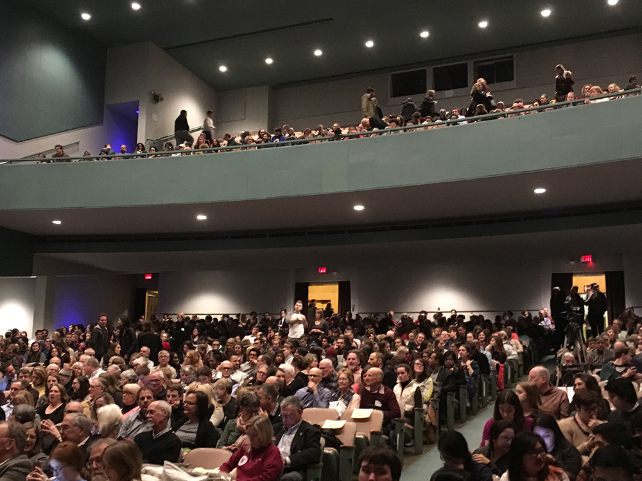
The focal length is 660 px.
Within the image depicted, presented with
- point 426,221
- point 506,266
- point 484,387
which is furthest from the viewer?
point 506,266

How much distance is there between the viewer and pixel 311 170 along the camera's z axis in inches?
475

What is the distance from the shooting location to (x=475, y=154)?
35.6 feet

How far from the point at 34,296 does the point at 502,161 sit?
1216cm

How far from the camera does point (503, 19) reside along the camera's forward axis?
17.1 m

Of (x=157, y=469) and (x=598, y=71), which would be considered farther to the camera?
(x=598, y=71)

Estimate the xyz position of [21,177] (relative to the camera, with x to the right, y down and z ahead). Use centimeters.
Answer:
(-611, -129, 1323)

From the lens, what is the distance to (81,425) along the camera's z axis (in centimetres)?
479

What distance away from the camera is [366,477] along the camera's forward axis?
11.6 feet

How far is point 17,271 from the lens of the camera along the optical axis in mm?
15467

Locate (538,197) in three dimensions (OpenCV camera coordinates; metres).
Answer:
(3.93, -0.77, 12.25)

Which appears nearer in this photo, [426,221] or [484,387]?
[484,387]

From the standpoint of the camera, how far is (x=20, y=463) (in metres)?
3.71

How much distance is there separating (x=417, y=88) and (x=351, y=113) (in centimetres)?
214

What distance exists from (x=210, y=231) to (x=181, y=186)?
3.17m

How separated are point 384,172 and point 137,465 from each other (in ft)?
27.9

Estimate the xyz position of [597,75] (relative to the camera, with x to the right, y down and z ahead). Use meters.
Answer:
(7.28, -4.37, 17.94)

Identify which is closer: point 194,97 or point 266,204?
point 266,204

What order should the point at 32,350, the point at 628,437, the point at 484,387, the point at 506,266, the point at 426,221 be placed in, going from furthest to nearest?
the point at 506,266 > the point at 426,221 > the point at 32,350 > the point at 484,387 > the point at 628,437

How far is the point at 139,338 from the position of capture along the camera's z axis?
11.5 m

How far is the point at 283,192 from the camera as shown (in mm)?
12183

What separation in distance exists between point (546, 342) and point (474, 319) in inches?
56.7

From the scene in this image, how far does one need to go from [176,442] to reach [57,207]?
30.8 feet
